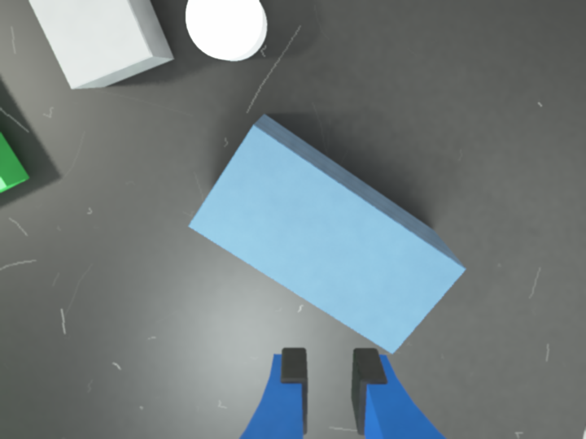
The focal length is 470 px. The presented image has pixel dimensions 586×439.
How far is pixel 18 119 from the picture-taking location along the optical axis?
0.28m

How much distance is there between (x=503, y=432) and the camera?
0.33 meters

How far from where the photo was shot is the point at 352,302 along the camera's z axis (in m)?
0.24

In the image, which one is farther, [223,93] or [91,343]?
[91,343]

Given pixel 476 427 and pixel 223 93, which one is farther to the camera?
pixel 476 427

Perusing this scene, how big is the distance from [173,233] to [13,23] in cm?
14.7

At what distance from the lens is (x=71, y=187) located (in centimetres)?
28.8

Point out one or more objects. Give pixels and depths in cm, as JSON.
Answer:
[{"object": "cap", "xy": [227, 27], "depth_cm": 23.1}, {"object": "block", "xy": [327, 236], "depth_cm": 22.9}]

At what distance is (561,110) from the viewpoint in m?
0.27

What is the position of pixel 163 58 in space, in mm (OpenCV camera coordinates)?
(-68, -85, 248)

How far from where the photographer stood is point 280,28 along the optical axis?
259 millimetres

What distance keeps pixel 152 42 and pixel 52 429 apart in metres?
0.28

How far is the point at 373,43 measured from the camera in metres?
0.26

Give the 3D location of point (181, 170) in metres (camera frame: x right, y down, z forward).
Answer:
(-0.067, -0.030, 0.283)

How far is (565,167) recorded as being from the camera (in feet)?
0.91

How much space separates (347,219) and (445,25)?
0.12m

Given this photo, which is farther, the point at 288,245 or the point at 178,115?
the point at 178,115

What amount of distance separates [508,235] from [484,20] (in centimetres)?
12.6
